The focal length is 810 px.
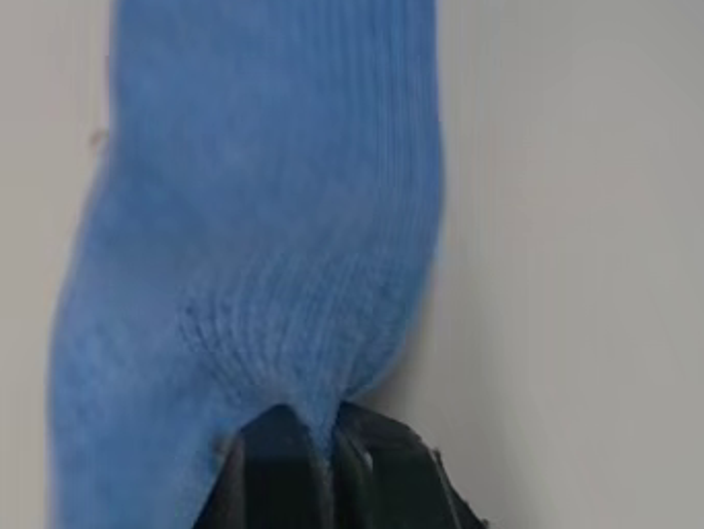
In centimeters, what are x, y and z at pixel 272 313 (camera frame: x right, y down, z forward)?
(-1.0, 0.6, 10.5)

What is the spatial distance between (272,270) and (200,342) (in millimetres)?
15

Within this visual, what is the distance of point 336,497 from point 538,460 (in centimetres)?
5.5

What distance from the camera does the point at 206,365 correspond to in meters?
0.103

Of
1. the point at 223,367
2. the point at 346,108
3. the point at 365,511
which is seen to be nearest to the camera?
the point at 365,511

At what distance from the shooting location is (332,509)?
0.237 ft

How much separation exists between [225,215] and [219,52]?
42mm

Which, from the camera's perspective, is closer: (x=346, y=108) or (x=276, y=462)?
(x=276, y=462)

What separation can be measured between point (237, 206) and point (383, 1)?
0.051 meters

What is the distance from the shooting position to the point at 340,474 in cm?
7.8

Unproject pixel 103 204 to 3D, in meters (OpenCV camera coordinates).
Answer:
(-0.047, -0.011, 0.150)

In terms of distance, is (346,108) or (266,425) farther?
(346,108)

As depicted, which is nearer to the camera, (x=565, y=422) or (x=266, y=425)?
(x=266, y=425)

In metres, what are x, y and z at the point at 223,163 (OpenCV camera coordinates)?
(-0.021, -0.016, 0.133)

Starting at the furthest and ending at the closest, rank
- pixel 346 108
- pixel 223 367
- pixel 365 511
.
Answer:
pixel 346 108 → pixel 223 367 → pixel 365 511

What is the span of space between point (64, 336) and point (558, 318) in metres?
0.083

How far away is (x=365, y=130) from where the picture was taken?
0.435ft

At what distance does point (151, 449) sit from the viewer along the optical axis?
0.106 m

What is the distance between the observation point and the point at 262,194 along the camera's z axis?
125 mm

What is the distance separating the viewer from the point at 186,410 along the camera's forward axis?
0.103m

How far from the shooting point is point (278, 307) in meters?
0.106

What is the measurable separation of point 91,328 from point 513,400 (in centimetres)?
6.6

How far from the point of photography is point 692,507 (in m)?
0.118
